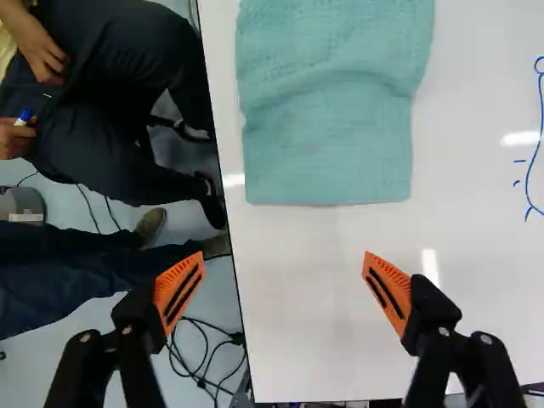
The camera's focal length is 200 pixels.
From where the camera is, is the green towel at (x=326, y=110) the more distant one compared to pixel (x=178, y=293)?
Yep.
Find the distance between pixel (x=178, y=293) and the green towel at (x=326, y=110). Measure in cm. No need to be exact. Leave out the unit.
20
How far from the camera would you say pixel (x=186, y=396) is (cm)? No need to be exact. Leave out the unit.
109
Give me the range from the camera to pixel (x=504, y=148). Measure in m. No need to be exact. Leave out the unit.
0.19
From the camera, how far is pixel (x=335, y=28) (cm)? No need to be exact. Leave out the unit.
19
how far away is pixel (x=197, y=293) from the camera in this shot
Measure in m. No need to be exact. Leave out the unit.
1.07
